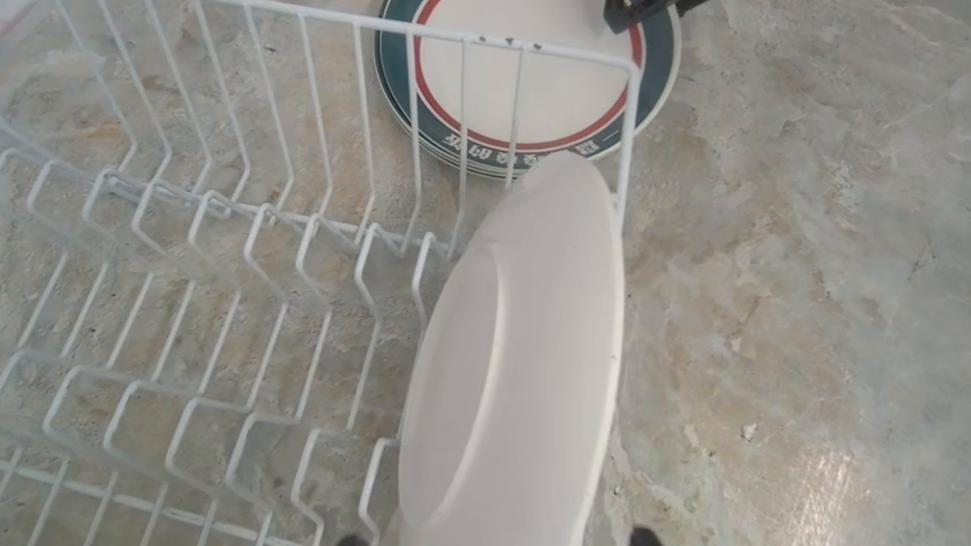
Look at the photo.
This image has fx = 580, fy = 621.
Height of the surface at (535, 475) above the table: 5.9 in
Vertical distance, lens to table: 12.3 in
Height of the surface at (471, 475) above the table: 5.1 in
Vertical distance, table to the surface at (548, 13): 0.6 in
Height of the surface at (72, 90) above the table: 0.0 in
